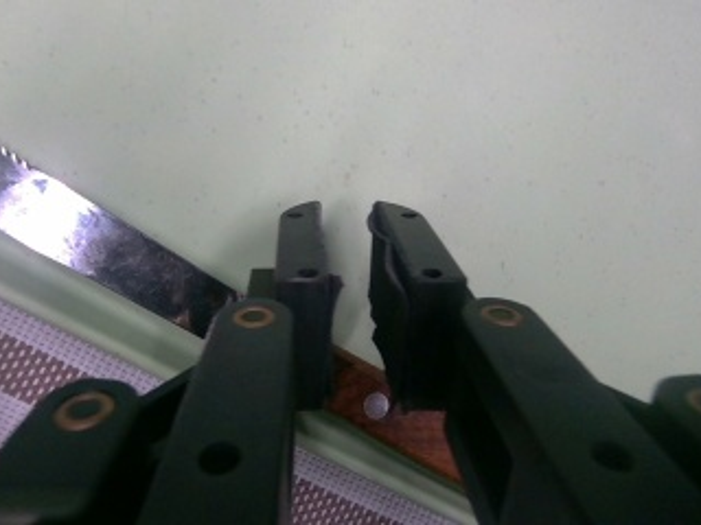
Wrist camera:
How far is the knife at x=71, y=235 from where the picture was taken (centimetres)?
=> The knife at x=71, y=235 sits about 9.9cm away.
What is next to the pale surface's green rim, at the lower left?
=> A purple and white woven mat is next to the green rim.
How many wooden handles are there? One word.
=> One
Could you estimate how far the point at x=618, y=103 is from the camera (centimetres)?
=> Somewhere near 13.7cm.
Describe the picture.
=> A black two-fingered gripper reaches over a pale, speckled surface with a green rim, where a knife with a shiny blade and reddish-brown handle lies near a woven patterned mat.
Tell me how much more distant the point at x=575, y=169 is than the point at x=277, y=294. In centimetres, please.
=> Something like 5.5cm.
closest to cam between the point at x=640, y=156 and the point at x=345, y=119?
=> The point at x=345, y=119 is nearer the lens.
